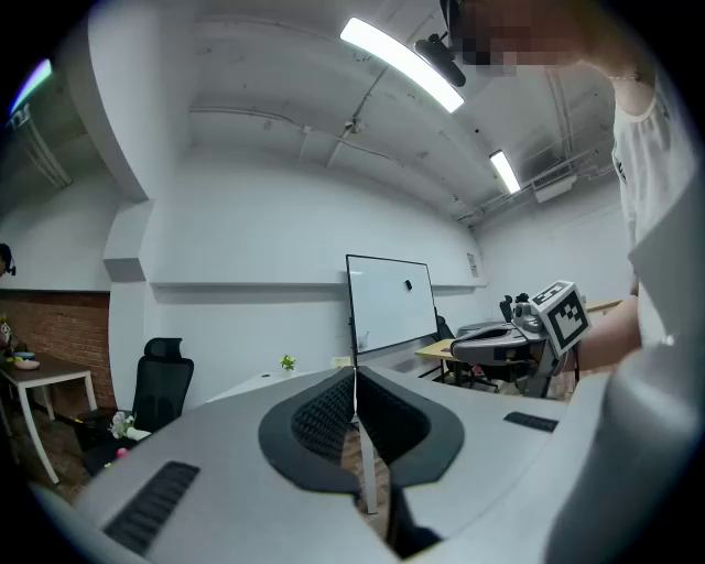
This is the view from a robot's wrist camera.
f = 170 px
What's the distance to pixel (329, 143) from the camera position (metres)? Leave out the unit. 1.62
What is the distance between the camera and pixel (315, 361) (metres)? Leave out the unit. 1.45
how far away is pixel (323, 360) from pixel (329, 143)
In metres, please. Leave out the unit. 2.41
